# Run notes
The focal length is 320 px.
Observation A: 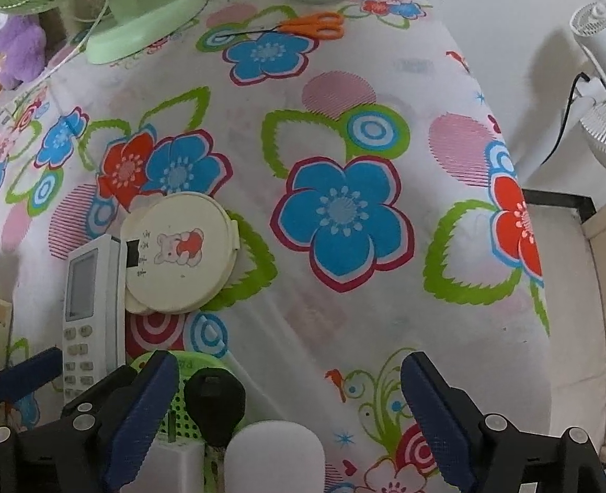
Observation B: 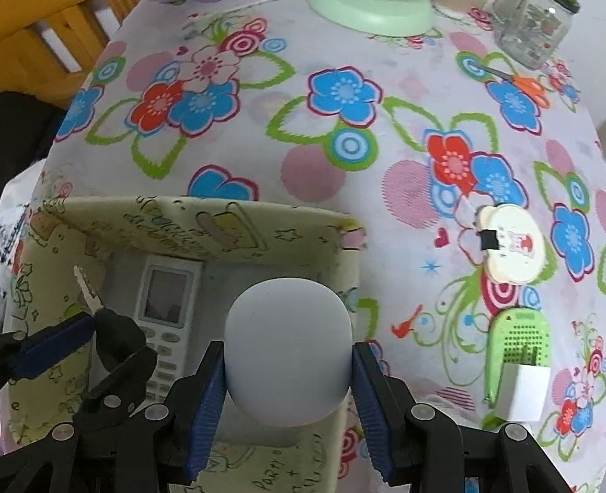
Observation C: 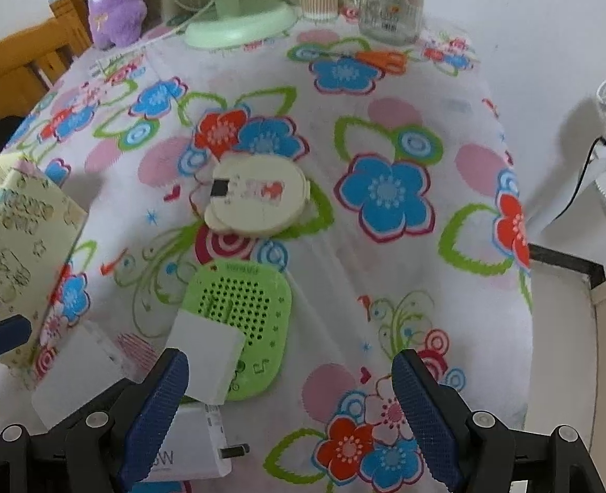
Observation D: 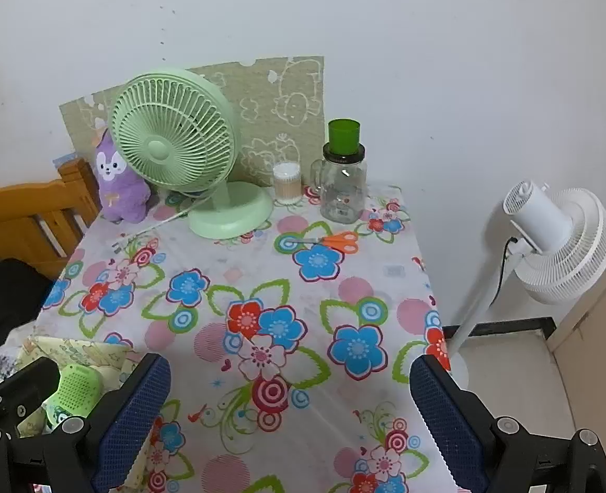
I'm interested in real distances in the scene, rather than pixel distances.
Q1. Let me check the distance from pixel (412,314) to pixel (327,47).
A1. 478 millimetres.

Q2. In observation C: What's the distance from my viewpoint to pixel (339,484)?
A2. 150 millimetres.

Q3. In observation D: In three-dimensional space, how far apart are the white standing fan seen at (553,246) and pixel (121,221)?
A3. 960 millimetres.

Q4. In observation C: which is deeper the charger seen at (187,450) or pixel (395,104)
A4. Pixel (395,104).

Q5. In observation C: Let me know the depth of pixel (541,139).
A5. 543 millimetres.

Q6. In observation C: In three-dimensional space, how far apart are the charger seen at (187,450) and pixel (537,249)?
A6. 1183 millimetres.

